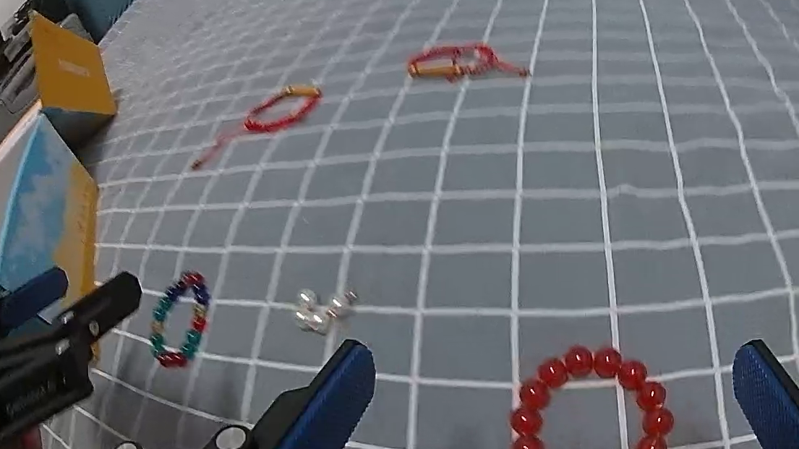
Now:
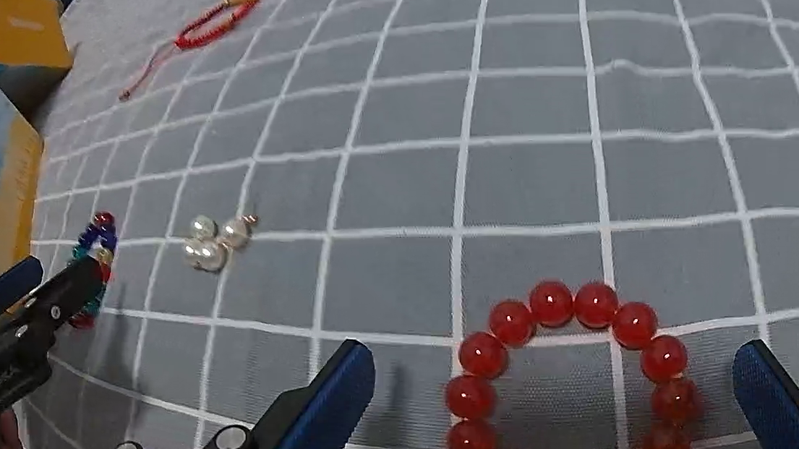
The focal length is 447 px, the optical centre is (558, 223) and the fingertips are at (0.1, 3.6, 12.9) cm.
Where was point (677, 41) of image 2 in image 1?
[667, 165]
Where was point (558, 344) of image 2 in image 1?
[582, 386]
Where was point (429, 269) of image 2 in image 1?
[495, 337]
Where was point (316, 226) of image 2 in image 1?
[408, 305]
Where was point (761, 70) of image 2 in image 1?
[729, 188]
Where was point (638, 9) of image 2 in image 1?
[640, 137]
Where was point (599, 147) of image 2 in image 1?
[610, 254]
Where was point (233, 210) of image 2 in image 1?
[333, 287]
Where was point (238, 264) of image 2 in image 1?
[342, 329]
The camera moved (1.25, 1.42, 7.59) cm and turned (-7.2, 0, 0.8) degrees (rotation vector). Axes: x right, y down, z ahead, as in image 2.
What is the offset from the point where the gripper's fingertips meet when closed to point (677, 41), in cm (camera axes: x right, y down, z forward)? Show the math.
In image 1: (667, 165)
Lens distortion: too large to triangulate
Estimated depth: about 19.1 cm
Right of the camera: about 5.5 cm
Down from the camera: about -8.5 cm
Offset = (right, down, depth) - fingertips = (5.5, -8.5, 19.1) - (0.1, 3.6, 12.9) = (5.4, -12.1, 6.2) cm
Between the fingers? no
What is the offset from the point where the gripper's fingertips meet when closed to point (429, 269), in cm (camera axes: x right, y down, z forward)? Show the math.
In image 1: (495, 337)
Lens distortion: small
Without the rotation = (495, 337) rotated by (7.2, 0, -0.8) degrees = (498, 280)
Disparity in x = 498 - 429 = 69 px
Pixels from centre = 498 - 558 = -60 px
Depth = (focal length * move right - pixels from centre * move ahead) / disparity = (447 * 1.25 - (-60) * 7.59) / 69 = (558.75 - (-455.4)) / 69 = 1014.15 / 69 = 14.7 cm
Right of the camera: about -4.4 cm
Down from the camera: about 1.5 cm
Offset = (right, down, depth) - fingertips = (-4.4, 1.5, 14.7) - (0.1, 3.6, 12.9) = (-4.5, -2.1, 1.8) cm
Between the fingers? no
